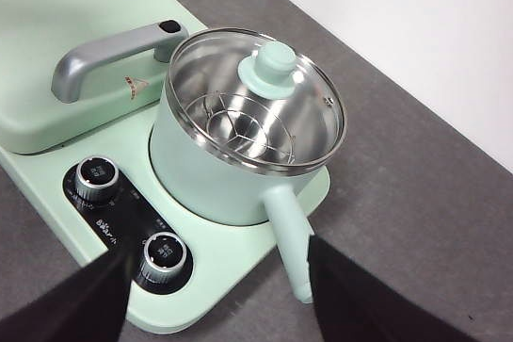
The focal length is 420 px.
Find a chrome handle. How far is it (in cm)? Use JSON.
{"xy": [114, 57], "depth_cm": 35.9}
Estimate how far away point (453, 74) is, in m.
0.64
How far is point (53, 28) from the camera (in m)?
0.41
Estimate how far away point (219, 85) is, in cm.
39.2
